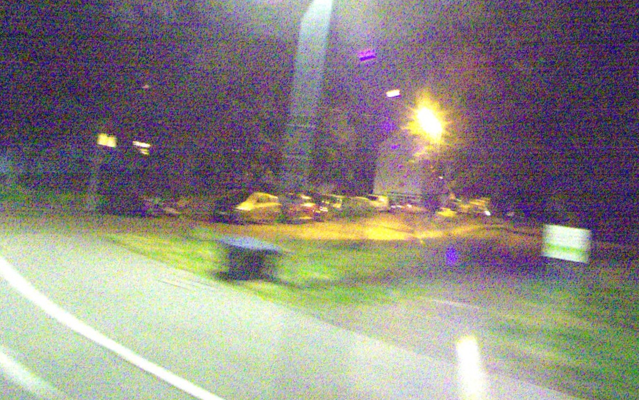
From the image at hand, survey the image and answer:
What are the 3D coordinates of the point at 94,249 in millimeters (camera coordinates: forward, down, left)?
(11785, 927, 4270)

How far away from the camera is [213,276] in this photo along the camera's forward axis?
32.5 feet

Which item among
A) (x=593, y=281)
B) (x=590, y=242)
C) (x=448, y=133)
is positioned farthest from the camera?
(x=448, y=133)

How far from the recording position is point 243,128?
105ft

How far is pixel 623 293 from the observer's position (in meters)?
11.4

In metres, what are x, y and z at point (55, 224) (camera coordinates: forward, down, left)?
(16.47, 0.65, 6.92)

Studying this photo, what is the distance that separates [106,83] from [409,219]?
14.2m

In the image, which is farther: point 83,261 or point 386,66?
point 83,261

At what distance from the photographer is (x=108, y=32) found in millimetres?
27093

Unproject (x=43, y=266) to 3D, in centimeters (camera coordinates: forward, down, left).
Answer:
(907, 95, 397)

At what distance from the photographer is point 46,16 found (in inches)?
981

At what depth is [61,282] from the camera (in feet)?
26.3

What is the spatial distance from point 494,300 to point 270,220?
727 inches

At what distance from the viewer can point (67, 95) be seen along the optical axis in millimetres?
25423

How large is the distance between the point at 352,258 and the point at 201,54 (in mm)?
19260

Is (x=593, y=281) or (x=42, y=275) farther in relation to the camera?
(x=593, y=281)

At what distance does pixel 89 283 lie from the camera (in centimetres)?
810

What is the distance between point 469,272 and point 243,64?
22.0 metres

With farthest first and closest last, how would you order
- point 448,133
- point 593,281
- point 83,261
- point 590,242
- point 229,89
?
1. point 448,133
2. point 229,89
3. point 590,242
4. point 593,281
5. point 83,261

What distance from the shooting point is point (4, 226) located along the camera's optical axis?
1446 cm

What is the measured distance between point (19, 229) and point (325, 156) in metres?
41.0

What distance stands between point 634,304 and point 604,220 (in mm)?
12745

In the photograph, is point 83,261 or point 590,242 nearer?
point 83,261
